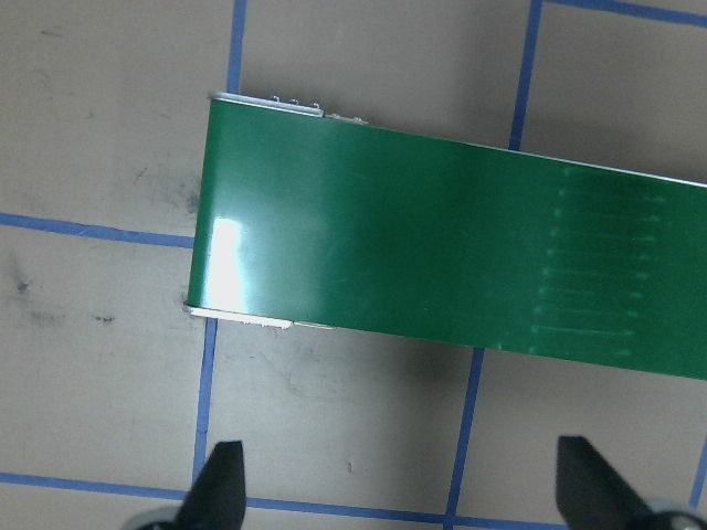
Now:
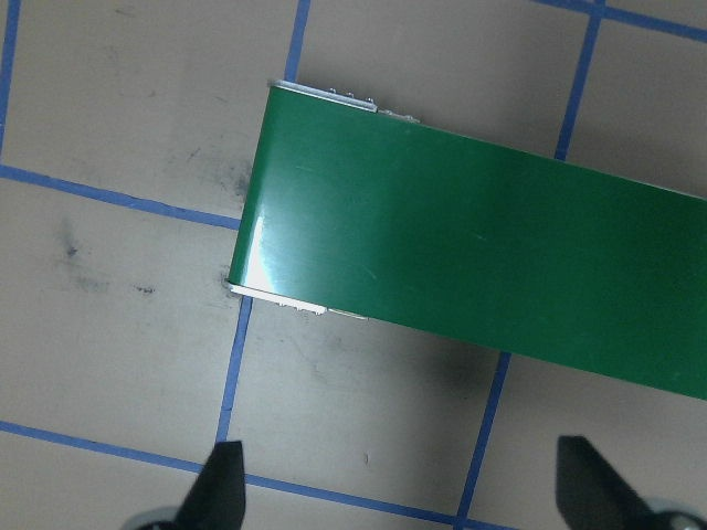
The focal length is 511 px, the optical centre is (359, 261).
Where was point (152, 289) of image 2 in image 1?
[112, 318]
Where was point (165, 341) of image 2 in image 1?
[130, 370]
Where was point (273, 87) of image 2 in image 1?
[213, 100]
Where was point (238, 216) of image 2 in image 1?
[192, 235]
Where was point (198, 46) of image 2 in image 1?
[134, 62]
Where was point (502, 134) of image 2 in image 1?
[454, 127]
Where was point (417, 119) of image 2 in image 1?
[365, 121]
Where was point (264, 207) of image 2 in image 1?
[217, 223]
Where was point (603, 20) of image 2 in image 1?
[545, 3]
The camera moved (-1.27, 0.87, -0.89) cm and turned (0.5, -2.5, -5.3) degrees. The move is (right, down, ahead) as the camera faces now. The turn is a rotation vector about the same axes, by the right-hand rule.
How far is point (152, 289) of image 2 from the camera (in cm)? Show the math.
Same point in image 1: (112, 318)
Lens distortion: small
Corrected for the turn = (112, 318) rotated by (-0.5, 2.5, 5.3) degrees = (134, 300)
Disparity in x = 134 - 152 = -18 px
Pixels from centre = 134 - 359 = -225 px
Depth = (focal length × move right - pixels from centre × move ahead) / disparity = (511 × (-1.27) - (-225) × (-0.89)) / (-18) = (-648.97 - 200.25) / (-18) = -849.22 / (-18) = 47.2 cm
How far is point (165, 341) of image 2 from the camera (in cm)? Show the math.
Same point in image 1: (130, 370)
Lens distortion: small
Corrected for the turn = (130, 370) rotated by (-0.5, 2.5, 5.3) degrees = (147, 352)
Disparity in x = 147 - 165 = -18 px
Pixels from centre = 147 - 359 = -212 px
Depth = (focal length × move right - pixels from centre × move ahead) / disparity = (511 × (-1.27) - (-212) × (-0.89)) / (-18) = (-648.97 - 188.68) / (-18) = -837.65 / (-18) = 46.5 cm
